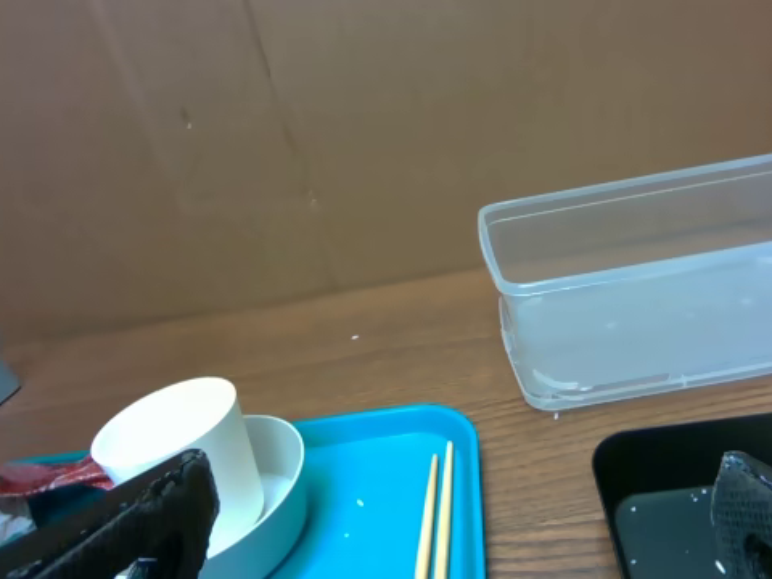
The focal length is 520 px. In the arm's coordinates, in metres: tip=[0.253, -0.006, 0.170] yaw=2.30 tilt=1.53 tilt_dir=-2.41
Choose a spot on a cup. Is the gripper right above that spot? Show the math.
Cup: at (185, 417)
Spot straight below the gripper: below the image
Offset right in the image ~ -0.174 m
Offset up in the image ~ 0.157 m
Image right, in the arm's axes = (cos(yaw), sin(yaw)) = (cos(2.30), sin(2.30)) = (-0.666, 0.746)
Image up, in the arm's axes = (-sin(yaw), cos(yaw)) = (-0.746, -0.666)
Move = offset right * image right + offset up * image up = -0.174 * (-0.666, 0.746) + 0.157 * (-0.746, -0.666) = (-0.001, -0.234) m
New position = tip + move = (0.253, -0.006) + (-0.001, -0.234) = (0.252, -0.240) m
Length of the move = sqrt((-0.001)**2 + (-0.234)**2) = 0.234 m
Lined up (within 0.02 m)? 0.234 >= 0.02, so no
